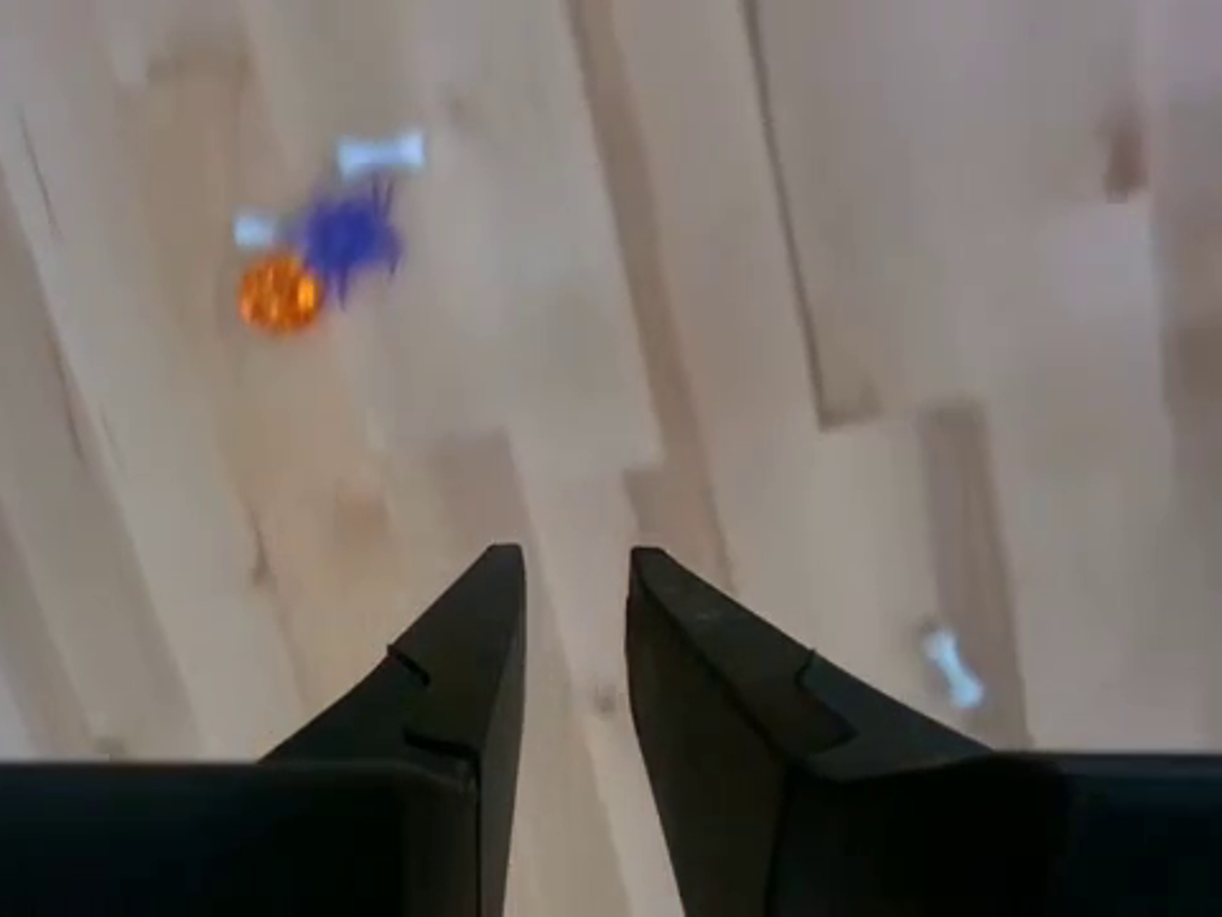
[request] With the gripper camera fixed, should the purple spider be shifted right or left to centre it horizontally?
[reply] Right.
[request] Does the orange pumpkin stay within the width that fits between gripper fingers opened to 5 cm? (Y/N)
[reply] Y.
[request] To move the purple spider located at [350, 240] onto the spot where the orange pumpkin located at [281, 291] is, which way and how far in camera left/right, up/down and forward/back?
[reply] 2.1 cm to the left, 1.3 cm down, 0.5 cm forward.
